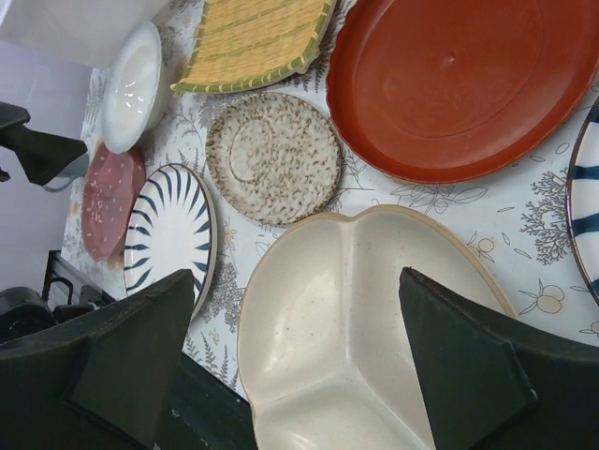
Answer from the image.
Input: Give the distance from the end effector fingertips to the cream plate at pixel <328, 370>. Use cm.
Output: 12.1
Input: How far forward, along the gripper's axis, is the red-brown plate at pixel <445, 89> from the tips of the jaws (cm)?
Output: 14.3
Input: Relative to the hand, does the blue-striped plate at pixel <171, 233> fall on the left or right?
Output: left
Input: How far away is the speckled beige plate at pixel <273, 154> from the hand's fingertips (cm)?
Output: 20.9
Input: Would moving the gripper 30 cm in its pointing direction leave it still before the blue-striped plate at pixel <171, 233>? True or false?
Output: False.
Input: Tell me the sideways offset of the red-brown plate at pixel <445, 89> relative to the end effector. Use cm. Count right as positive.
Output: 9.6
